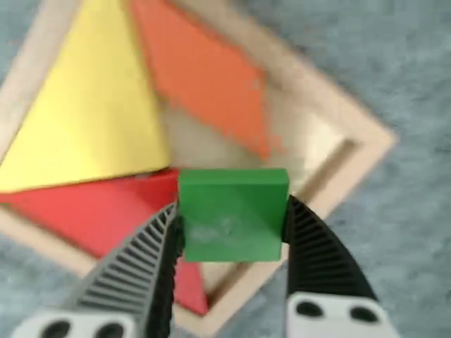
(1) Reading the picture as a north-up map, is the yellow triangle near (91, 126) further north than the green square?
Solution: yes
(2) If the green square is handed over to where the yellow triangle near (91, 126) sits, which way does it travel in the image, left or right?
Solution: left
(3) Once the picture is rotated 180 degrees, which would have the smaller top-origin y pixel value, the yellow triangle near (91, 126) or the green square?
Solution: the green square
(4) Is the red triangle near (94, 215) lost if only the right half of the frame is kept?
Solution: yes
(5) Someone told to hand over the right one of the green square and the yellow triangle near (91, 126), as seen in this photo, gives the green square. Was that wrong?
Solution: no
